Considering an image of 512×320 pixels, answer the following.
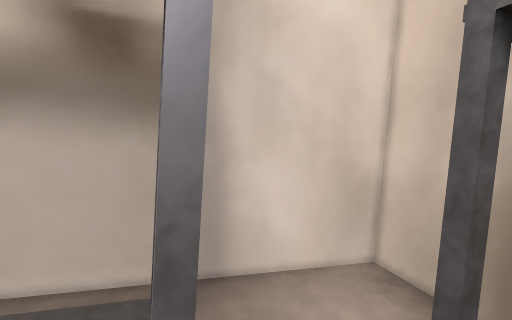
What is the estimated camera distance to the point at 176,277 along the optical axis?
289mm

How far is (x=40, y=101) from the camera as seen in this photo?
0.81 metres

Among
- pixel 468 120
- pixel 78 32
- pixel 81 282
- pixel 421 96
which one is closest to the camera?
pixel 468 120

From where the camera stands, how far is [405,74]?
3.785ft

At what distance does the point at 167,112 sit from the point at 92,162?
0.73 meters

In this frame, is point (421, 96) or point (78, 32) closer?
point (78, 32)

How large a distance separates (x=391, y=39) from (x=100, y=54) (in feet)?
3.72

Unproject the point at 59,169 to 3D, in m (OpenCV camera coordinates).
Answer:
(-0.589, 0.028, 0.838)

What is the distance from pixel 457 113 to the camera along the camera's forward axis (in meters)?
0.52

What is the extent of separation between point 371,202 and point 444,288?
0.73 meters

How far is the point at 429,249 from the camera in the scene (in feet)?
3.35

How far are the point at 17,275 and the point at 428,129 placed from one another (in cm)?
144.1

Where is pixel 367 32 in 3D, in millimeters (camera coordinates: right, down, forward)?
(464, -531, 1163)

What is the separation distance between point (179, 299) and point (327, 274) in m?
0.96

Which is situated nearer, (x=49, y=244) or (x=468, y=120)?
(x=468, y=120)

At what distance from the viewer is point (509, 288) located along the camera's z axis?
78.9cm

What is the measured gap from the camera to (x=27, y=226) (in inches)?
32.39

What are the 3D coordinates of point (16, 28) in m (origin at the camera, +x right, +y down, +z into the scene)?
(-0.665, -0.365, 0.776)

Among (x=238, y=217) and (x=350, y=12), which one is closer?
(x=238, y=217)

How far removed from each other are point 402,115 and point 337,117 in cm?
27.3

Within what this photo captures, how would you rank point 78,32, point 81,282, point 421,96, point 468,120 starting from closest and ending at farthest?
point 468,120
point 78,32
point 81,282
point 421,96

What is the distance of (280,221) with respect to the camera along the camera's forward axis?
1100 millimetres

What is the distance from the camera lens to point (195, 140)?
0.28 meters
